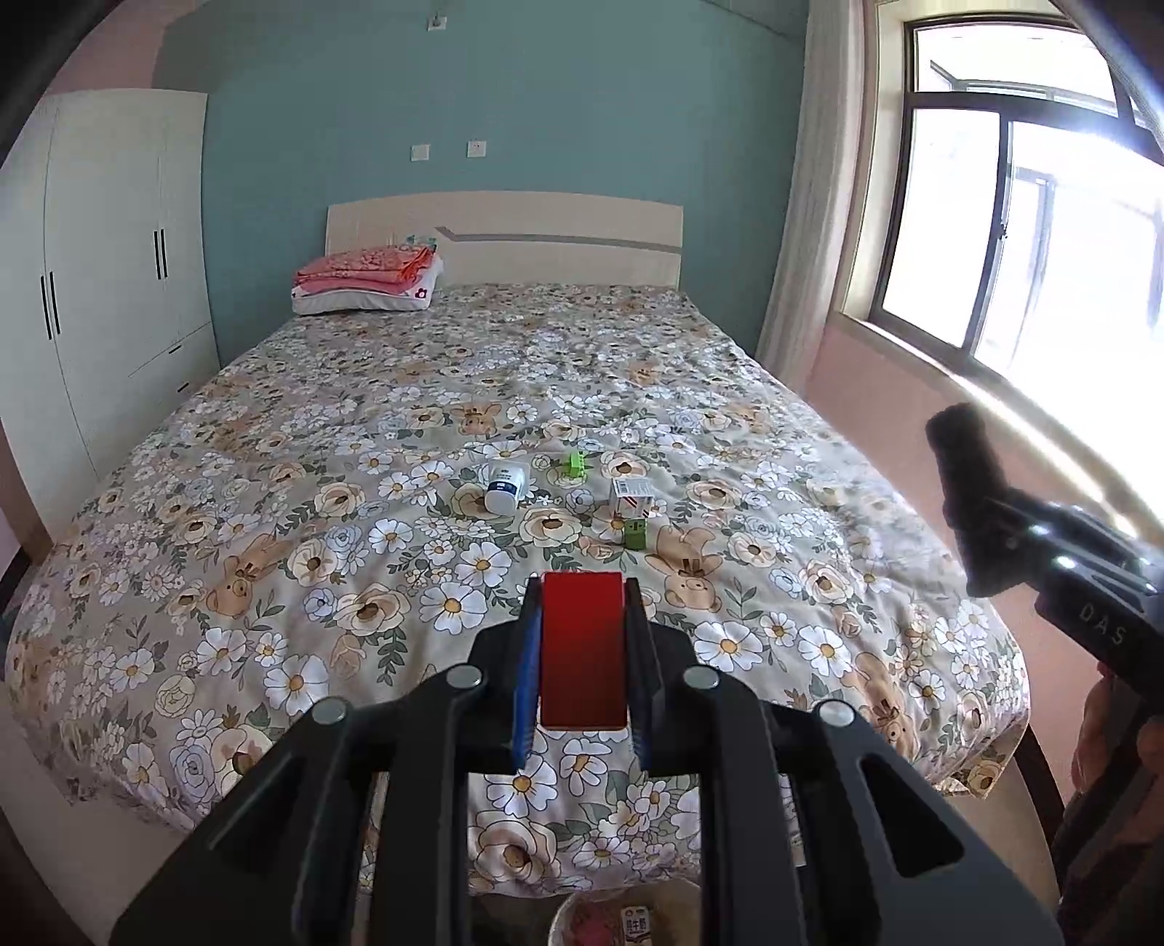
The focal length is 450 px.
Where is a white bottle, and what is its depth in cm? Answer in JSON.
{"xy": [507, 477], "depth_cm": 63.0}
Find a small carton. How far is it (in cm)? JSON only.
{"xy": [632, 497], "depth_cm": 68.8}
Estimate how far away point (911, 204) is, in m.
1.282
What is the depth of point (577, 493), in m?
0.695
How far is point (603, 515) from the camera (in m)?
0.660
